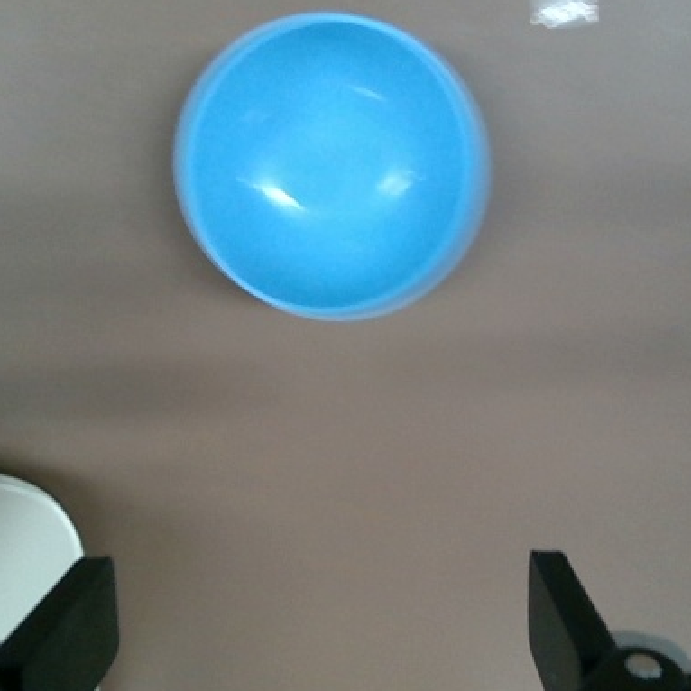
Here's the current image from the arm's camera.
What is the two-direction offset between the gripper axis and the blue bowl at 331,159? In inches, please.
0.4 in left, then 4.7 in up

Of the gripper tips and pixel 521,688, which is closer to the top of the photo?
the gripper tips

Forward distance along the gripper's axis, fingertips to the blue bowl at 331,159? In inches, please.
8.1 in

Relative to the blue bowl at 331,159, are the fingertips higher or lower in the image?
lower

